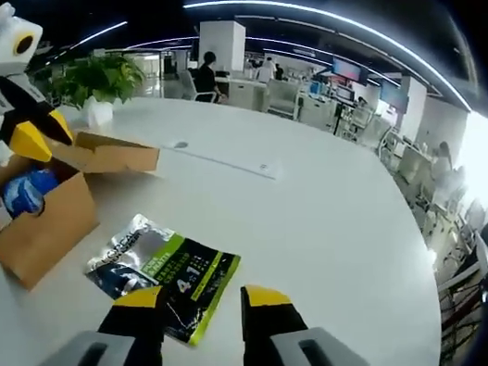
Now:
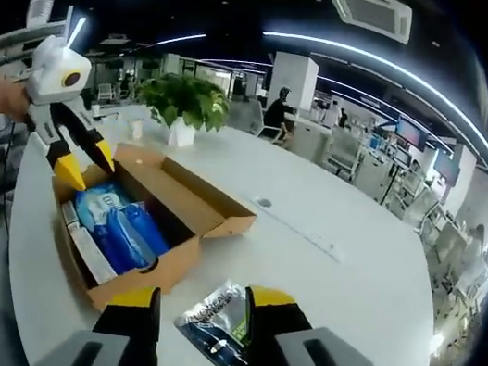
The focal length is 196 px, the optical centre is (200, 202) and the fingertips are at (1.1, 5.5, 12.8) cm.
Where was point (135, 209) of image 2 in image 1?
[39, 174]
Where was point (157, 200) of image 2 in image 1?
[58, 160]
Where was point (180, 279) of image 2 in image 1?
[91, 229]
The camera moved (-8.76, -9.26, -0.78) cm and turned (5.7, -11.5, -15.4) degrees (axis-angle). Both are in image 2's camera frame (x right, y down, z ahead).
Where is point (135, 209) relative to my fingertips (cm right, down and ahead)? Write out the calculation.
In image 1: (39, 174)
Lens distortion: too large to triangulate
Depth by eye ≈ 29.0 cm
Right of the camera ≈ -10.0 cm
Down from the camera ≈ 1.1 cm
Offset = (right, down, depth) − fingertips = (-10.0, 1.1, 29.0) − (1.1, 5.5, 12.8) = (-11.1, -4.4, 16.2) cm
Would the fingertips close on that exact spot? no
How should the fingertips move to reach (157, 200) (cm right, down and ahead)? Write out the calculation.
In image 1: (58, 160)
Lens distortion: too large to triangulate
Depth by eye ≈ 30.2 cm
Right of the camera = (x − centre x) × depth / focal length = (157 − 200) × 30.2 / 196 = -6.6 cm
Down from the camera = (y − centre y) × depth / focal length = (200 − 202) × 30.2 / 196 = -0.3 cm
Offset = (right, down, depth) − fingertips = (-6.6, -0.3, 30.2) − (1.1, 5.5, 12.8) = (-7.7, -5.8, 17.4) cm
Would the fingertips close on that exact spot? no
